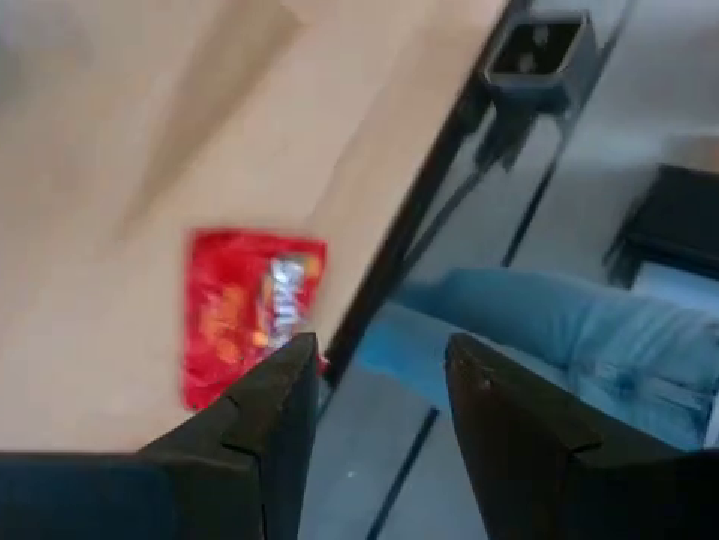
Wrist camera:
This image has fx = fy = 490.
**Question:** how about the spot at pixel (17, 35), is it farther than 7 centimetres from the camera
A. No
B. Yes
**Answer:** B

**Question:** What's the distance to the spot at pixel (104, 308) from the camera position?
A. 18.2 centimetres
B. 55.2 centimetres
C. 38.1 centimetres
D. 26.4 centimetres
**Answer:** A

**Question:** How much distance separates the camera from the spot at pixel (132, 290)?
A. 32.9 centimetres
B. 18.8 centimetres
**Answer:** B

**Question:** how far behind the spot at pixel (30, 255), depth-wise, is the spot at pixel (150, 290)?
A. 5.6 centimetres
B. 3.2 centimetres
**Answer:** B

